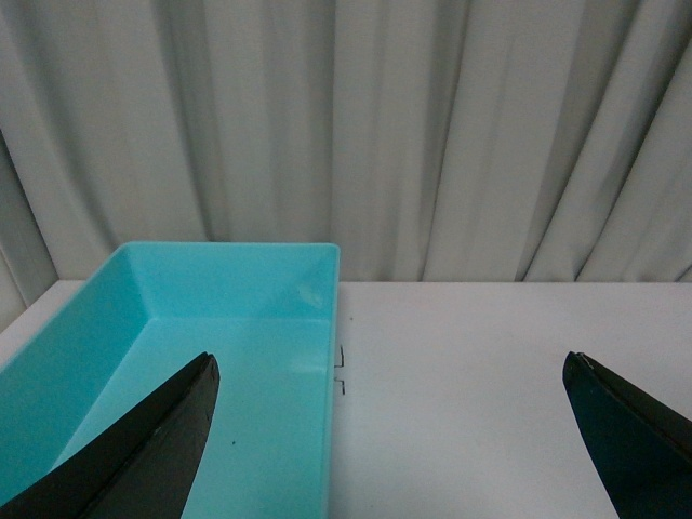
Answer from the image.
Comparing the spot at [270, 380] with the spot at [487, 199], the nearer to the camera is the spot at [270, 380].
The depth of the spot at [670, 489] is 3 inches.
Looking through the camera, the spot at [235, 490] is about 13 inches away.
